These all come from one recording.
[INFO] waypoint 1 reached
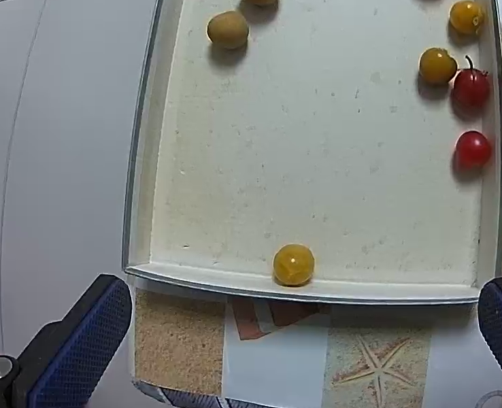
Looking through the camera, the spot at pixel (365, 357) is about 23.7 centimetres away.
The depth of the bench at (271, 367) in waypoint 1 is 24.8 centimetres.
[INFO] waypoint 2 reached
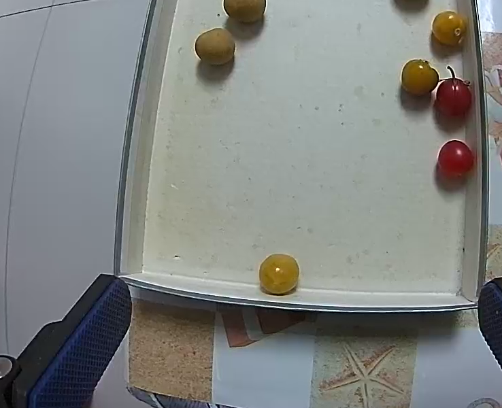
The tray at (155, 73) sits 26.7 centimetres from the camera.
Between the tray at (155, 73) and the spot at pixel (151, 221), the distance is 9.8 centimetres.
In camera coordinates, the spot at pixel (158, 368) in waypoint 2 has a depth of 26.9 centimetres.
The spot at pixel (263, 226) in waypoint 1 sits 25.0 centimetres from the camera.
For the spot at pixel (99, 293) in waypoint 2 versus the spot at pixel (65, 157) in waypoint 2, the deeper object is the spot at pixel (65, 157) in waypoint 2.
